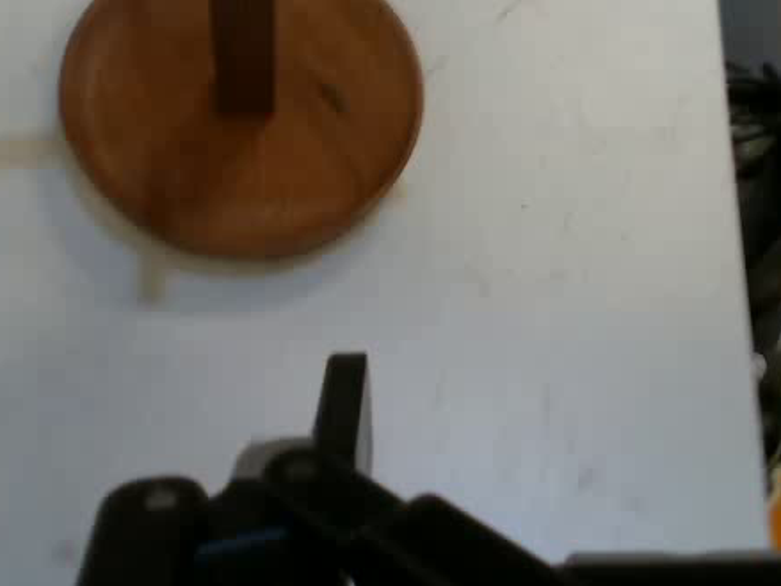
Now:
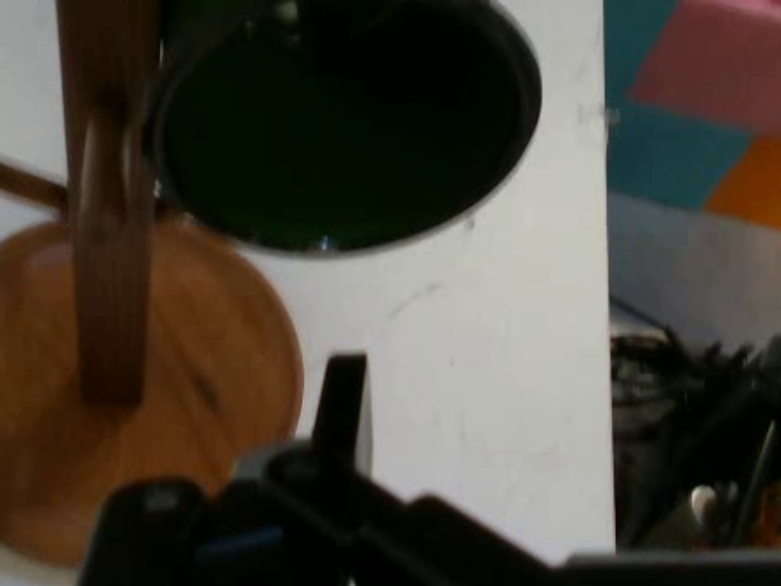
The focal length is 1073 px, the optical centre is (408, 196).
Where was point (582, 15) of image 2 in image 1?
out of view
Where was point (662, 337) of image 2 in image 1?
[761, 77]
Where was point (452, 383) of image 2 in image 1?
[566, 79]
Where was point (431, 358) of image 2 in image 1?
[542, 58]
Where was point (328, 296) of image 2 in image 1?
[435, 9]
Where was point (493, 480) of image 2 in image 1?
[614, 162]
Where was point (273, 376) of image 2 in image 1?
[394, 79]
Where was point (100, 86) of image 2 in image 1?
out of view
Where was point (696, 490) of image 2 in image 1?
out of view
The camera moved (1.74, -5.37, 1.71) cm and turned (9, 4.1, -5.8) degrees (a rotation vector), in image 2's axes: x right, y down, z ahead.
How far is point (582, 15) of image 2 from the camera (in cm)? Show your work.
Same point in image 1: out of view, so can't triangulate
Depth by eye ≈ 61.3 cm
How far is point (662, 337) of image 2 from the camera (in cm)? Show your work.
Same point in image 1: (761, 77)
Lens distortion: small
Without the rotation = (761, 77) rotated by (-9, -4.1, 5.8) degrees = (678, 278)
Shift in y = 278 - 337 = -59 px
Pixels from centre = 278 - 196 = 82 px
Depth = (focal length * move down - pixels from centre * move ahead) / shift = (1073 * (-5.37) - 82 * 1.71) / (-59) = (-5762.01 - 140.22) / (-59) = -5902.23 / (-59) = 100.0 cm
